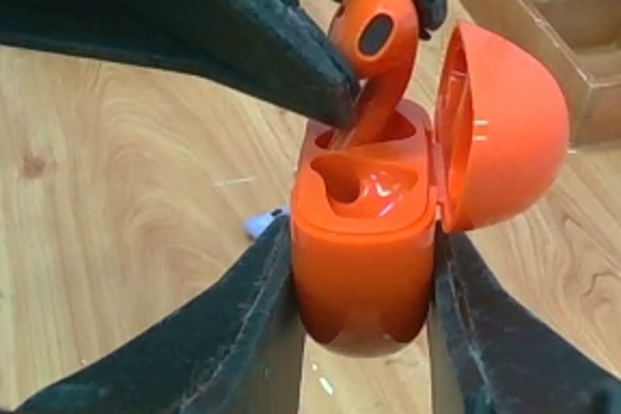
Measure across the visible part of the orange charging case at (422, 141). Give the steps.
Actual size: about 5.1 cm
Opposite edges: (324, 344), (479, 27)
Size in the image = sqrt((479 - 324)^2 + (344 - 27)^2) = 353 px
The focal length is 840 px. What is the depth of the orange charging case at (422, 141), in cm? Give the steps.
Depth = focal length * actual size / size in the image = 840 * 5.1 / 353 = 12.1 cm
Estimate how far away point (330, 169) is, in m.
0.125
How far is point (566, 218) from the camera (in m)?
0.465
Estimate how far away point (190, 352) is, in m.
0.088
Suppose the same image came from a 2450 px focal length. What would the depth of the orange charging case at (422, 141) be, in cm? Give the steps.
Depth = focal length * actual size / size in the image = 2450 * 5.1 / 353 = 35.4 cm
